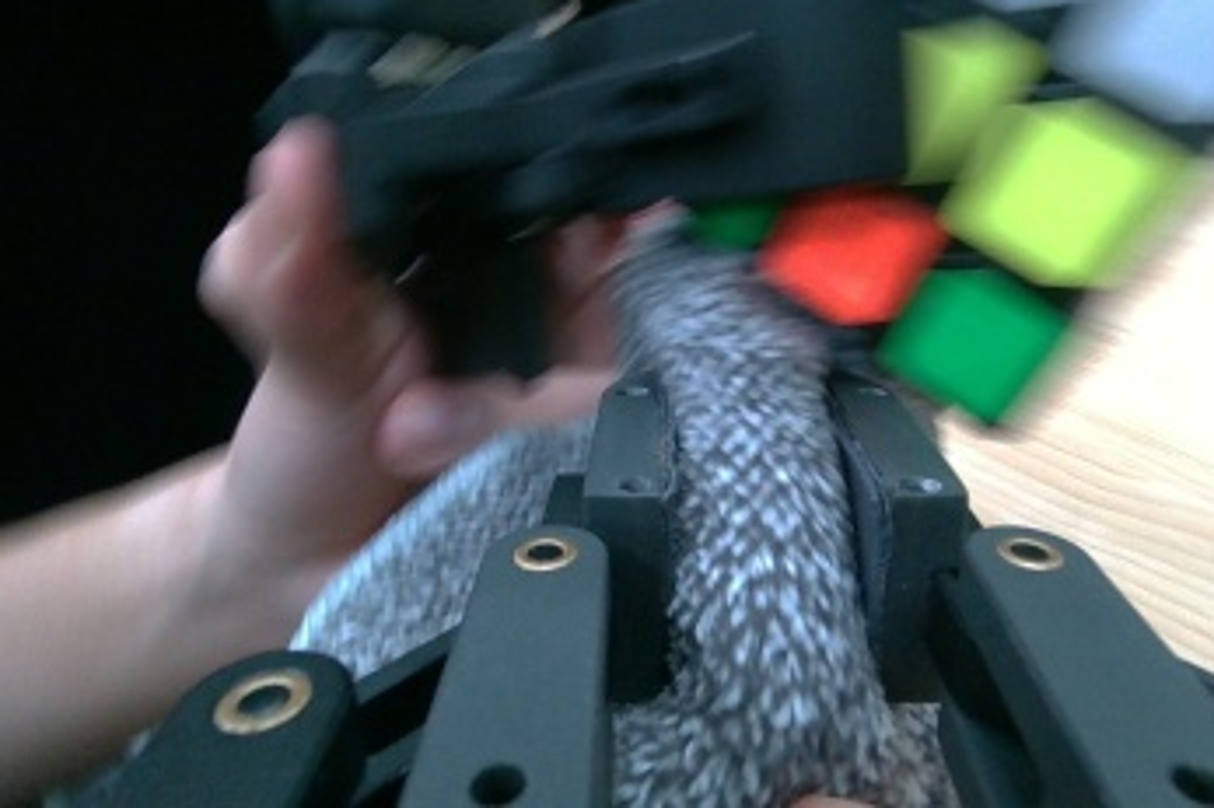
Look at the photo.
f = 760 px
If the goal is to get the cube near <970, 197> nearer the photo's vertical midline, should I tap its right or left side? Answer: right
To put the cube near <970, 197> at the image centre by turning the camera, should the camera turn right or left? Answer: right
